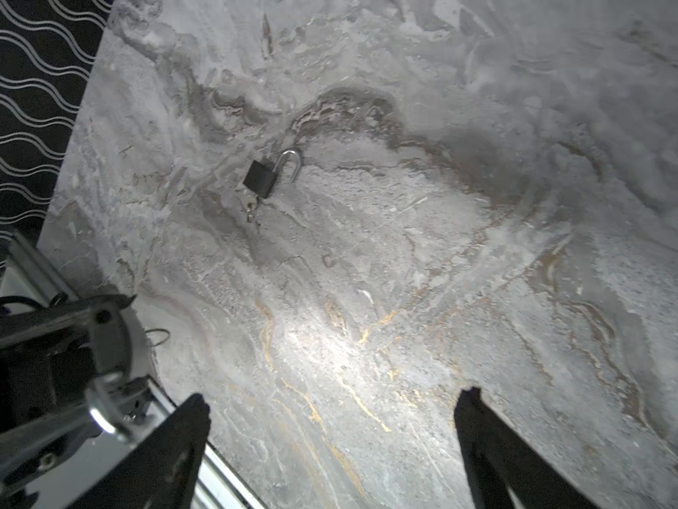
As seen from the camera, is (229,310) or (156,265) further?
(156,265)

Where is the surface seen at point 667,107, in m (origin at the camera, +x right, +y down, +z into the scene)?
(0.223, -0.094, 0.198)

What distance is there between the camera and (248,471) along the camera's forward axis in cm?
31.4

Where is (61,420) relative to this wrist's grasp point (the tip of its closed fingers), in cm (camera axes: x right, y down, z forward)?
(-10.2, 1.1, 1.2)

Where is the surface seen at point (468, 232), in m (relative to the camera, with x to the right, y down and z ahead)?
(0.108, -0.018, 0.240)

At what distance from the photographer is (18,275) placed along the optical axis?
0.468 metres

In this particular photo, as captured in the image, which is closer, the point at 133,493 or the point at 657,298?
the point at 133,493

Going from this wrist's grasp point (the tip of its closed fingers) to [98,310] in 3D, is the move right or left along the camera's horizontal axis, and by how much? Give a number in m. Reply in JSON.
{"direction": "left", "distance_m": 0.095}

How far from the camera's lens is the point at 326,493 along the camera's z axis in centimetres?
28.3

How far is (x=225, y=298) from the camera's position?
32.6 centimetres

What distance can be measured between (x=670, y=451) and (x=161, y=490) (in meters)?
0.301

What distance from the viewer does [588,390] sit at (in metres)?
0.213

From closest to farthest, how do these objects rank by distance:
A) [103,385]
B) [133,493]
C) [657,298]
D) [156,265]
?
[133,493], [103,385], [657,298], [156,265]

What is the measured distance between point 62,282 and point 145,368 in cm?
45.6

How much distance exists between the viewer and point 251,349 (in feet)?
1.028

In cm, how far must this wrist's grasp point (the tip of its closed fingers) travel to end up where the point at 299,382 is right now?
21.4

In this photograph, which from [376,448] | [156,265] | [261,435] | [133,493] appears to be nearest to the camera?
[133,493]

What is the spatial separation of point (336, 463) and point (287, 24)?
0.423 m

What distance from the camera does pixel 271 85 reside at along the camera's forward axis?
1.000ft

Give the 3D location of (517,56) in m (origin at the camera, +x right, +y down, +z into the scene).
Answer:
(0.142, -0.148, 0.227)

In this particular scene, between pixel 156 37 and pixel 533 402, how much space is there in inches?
22.04

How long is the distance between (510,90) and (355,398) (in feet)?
0.925

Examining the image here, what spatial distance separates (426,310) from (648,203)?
0.545 feet

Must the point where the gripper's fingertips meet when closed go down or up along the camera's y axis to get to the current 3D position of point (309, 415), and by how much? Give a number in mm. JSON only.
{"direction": "down", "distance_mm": 103}

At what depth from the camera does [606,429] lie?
210 millimetres

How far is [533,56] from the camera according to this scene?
0.223m

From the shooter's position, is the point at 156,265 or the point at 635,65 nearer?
the point at 635,65
